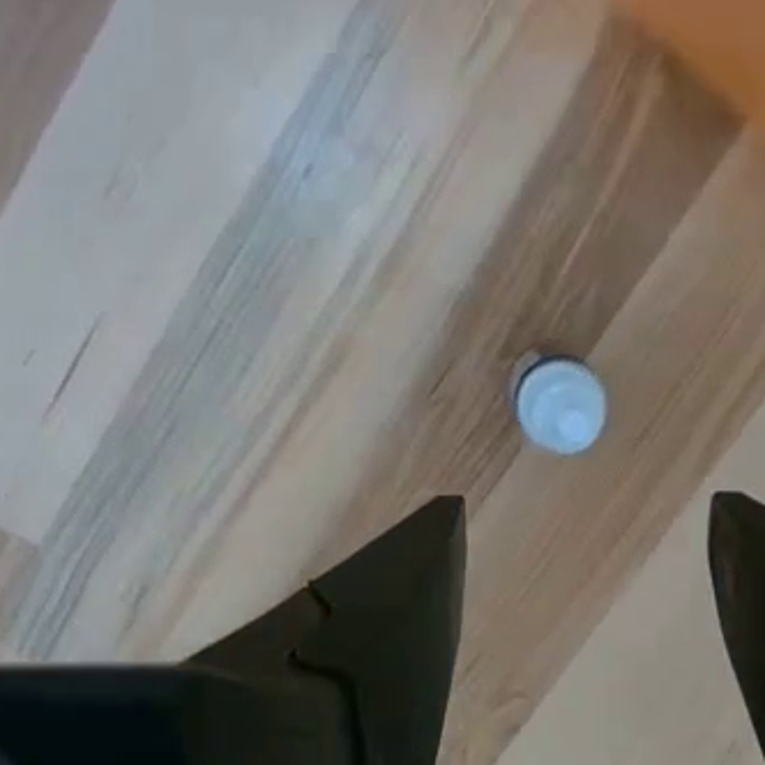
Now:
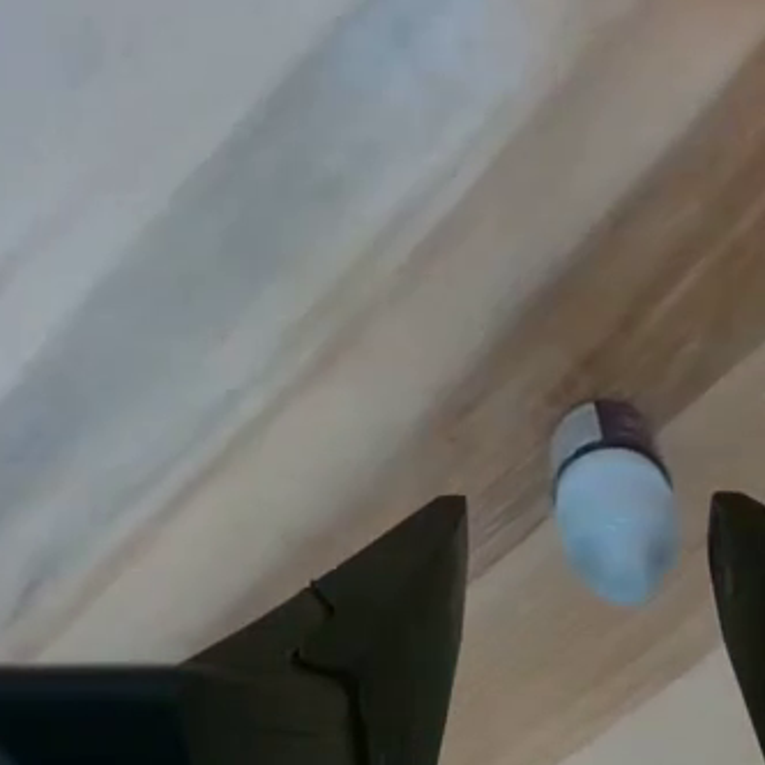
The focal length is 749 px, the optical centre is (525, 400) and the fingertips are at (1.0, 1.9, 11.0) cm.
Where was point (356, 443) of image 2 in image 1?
[366, 422]
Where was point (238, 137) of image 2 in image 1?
[230, 227]
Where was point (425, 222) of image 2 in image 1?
[380, 250]
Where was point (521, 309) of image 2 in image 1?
[465, 294]
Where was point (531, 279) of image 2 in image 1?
[466, 270]
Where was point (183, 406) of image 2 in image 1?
[228, 429]
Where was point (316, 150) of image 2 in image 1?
[287, 227]
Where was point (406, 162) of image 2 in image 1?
[358, 212]
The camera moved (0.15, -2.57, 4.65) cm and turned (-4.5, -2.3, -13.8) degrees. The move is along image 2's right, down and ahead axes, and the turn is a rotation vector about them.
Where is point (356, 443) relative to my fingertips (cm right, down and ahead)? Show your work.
In image 1: (366, 422)
Lens distortion: small
Corrected for the turn = (366, 422) rotated by (4.5, 2.3, 13.8) degrees = (403, 329)
Parallax in y = 329 − 443 = -114 px
Pixels from centre = 329 − 400 = -71 px
Depth = (focal length × move down − pixels from centre × move ahead) ÷ parallax = (749 × (-2.57) − (-71) × 4.65) ÷ (-114) = (-1924.93 − (-330.15)) ÷ (-114) = -1594.78 ÷ (-114) = 14.0 cm
Right of the camera = (x − centre x) × depth ÷ focal length = (356 − 525) × 14.0 ÷ 749 = -3.2 cm
Down from the camera = (y − centre y) × depth ÷ focal length = (443 − 400) × 14.0 ÷ 749 = 0.8 cm
Offset = (right, down, depth) − fingertips = (-3.2, 0.8, 14.0) − (1.0, 1.9, 11.0) = (-4.2, -1.1, 3.0) cm
Between the fingers? no
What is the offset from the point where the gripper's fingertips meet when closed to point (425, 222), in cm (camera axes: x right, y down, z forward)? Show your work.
In image 1: (380, 250)
Lens distortion: small
Corrected for the turn = (380, 250) rotated by (4.5, 2.3, 13.8) degrees = (456, 162)
Parallax in y = 162 − 222 = -60 px
Pixels from centre = 162 − 400 = -238 px
Depth = (focal length × move down − pixels from centre × move ahead) ÷ parallax = (749 × (-2.57) − (-238) × 4.65) ÷ (-60) = (-1924.93 − (-1106.7)) ÷ (-60) = -818.23 ÷ (-60) = 13.6 cm
Right of the camera = (x − centre x) × depth ÷ focal length = (425 − 525) × 13.6 ÷ 749 = -1.8 cm
Down from the camera = (y − centre y) × depth ÷ focal length = (222 − 400) × 13.6 ÷ 749 = -3.2 cm
Offset = (right, down, depth) − fingertips = (-1.8, -3.2, 13.6) − (1.0, 1.9, 11.0) = (-2.8, -5.1, 2.6) cm
Between the fingers? no
